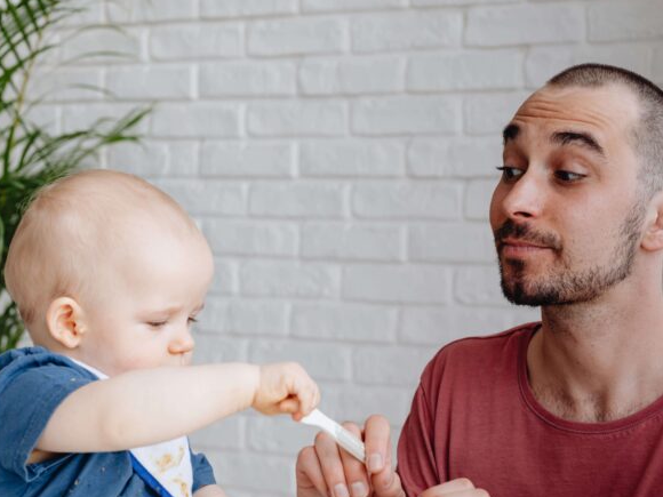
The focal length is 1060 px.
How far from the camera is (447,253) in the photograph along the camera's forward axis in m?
2.45

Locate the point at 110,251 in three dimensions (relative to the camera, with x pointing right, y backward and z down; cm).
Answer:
(-23, -109, 0)

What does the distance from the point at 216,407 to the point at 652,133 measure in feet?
2.58

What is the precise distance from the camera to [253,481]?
2.66 metres

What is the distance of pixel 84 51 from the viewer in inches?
113

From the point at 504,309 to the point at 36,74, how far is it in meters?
1.44

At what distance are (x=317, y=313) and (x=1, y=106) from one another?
88 centimetres

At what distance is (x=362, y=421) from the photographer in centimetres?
253

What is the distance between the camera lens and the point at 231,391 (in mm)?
943

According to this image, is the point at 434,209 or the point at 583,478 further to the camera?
the point at 434,209

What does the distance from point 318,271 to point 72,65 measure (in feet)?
2.97

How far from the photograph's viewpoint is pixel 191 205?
8.95 ft

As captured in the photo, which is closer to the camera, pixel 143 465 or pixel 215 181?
pixel 143 465

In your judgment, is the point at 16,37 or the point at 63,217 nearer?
the point at 63,217

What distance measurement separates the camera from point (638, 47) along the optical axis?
2.26 m

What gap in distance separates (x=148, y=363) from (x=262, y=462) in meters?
1.62

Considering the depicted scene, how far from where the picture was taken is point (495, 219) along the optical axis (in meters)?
1.41

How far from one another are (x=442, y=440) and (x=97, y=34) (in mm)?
1792

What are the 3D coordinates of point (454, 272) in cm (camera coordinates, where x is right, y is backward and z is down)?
(28, -244, 6)

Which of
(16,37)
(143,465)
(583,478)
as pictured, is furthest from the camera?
(16,37)

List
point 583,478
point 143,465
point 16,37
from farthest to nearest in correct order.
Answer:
1. point 16,37
2. point 583,478
3. point 143,465

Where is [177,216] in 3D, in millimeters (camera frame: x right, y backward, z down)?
(-165, -1147, -34)

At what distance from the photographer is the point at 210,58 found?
272cm
